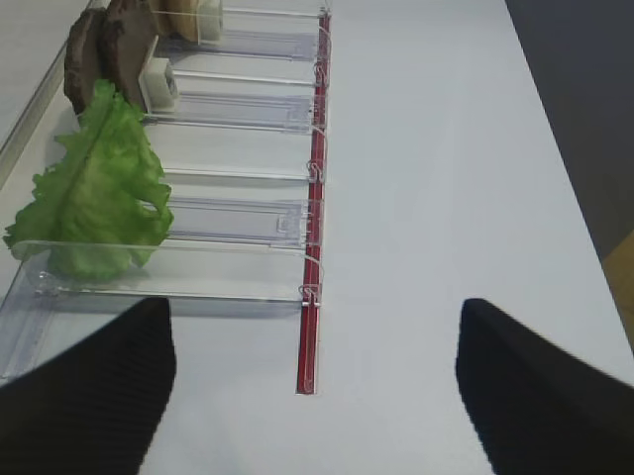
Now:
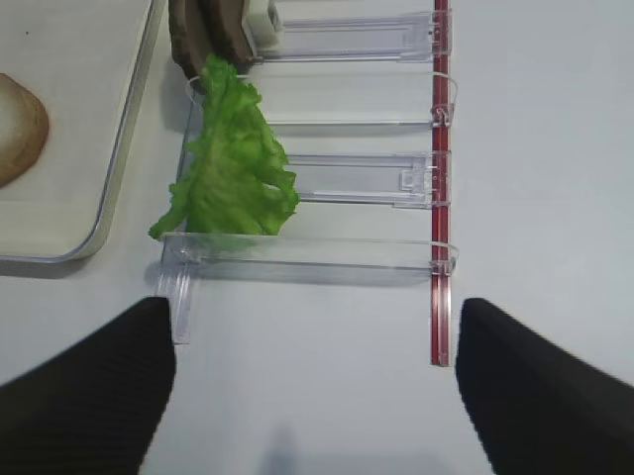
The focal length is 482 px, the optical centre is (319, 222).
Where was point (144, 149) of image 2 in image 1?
[18, 187]
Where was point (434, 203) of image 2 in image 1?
[307, 243]
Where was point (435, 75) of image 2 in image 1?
[313, 144]
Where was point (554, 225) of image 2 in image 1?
[412, 265]
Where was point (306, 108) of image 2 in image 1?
[194, 161]
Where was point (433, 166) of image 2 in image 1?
[308, 212]
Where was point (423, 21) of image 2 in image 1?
[305, 102]
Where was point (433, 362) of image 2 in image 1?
[298, 390]
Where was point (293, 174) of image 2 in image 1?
[168, 188]
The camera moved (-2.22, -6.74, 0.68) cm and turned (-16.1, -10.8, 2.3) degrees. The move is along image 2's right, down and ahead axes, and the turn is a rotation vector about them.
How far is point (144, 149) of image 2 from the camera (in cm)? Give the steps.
In image 1: (18, 187)
Lens distortion: small
Corrected for the turn = (18, 187) rotated by (16.1, 10.8, -2.3) degrees = (116, 64)
Disparity in y = 64 - 149 = -85 px
Pixels from centre = 64 - 222 = -158 px
Depth = (focal length · move down - pixels from centre · move ahead) / disparity = (482 · (-6.74) - (-158) · 0.68) / (-85) = (-3248.68 - (-107.44)) / (-85) = -3141.24 / (-85) = 37.0 cm
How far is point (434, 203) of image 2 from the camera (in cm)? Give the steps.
In image 1: (307, 243)
Lens distortion: small
Corrected for the turn = (307, 243) rotated by (16.1, 10.8, -2.3) degrees = (398, 103)
Disparity in y = 103 - 203 = -100 px
Pixels from centre = 103 - 222 = -119 px
Depth = (focal length · move down - pixels from centre · move ahead) / disparity = (482 · (-6.74) - (-119) · 0.68) / (-100) = (-3248.68 - (-80.92)) / (-100) = -3167.76 / (-100) = 31.7 cm
